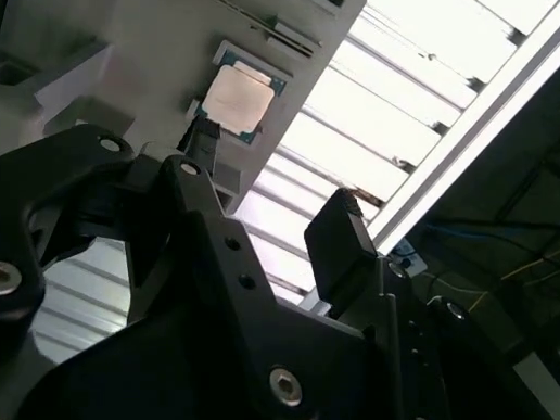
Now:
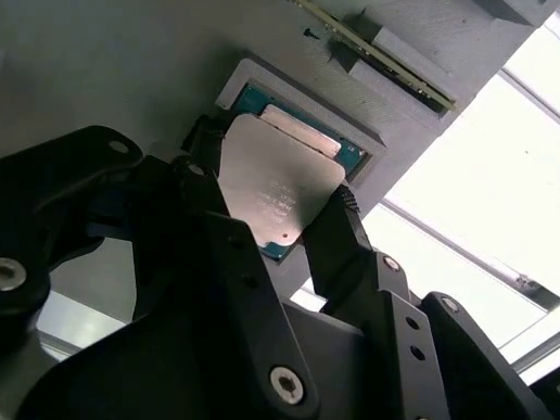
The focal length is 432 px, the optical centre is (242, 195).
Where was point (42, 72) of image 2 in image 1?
[131, 53]
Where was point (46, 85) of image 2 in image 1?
[132, 59]
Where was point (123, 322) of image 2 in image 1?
hidden
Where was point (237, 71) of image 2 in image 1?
[220, 46]
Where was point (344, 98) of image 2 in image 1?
[272, 56]
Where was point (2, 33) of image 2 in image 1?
[113, 36]
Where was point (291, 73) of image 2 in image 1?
[246, 46]
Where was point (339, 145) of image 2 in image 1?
[270, 79]
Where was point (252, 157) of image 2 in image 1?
[230, 86]
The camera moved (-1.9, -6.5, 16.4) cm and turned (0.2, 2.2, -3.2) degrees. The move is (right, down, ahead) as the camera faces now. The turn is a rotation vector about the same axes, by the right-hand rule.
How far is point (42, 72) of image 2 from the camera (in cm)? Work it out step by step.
Match in image 1: (131, 53)
Lens distortion: small
Corrected for the turn = (131, 53) rotated by (-0.2, -2.2, 3.2) degrees = (121, 47)
Parallax in x = 121 - 42 = 79 px
Pixels from centre = 121 - 242 = -121 px
Depth = (focal length * move right - pixels from centre * move ahead) / parallax = (432 * (-1.9) - (-121) * 16.4) / 79 = (-820.8 - (-1984.4)) / 79 = 1163.6 / 79 = 14.7 cm
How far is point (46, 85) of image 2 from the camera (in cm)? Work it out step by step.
Match in image 1: (132, 59)
Lens distortion: small
Corrected for the turn = (132, 59) rotated by (-0.2, -2.2, 3.2) degrees = (122, 53)
Parallax in x = 122 - 46 = 76 px
Pixels from centre = 122 - 242 = -120 px
Depth = (focal length * move right - pixels from centre * move ahead) / parallax = (432 * (-1.9) - (-120) * 16.4) / 76 = (-820.8 - (-1968)) / 76 = 1147.2 / 76 = 15.1 cm
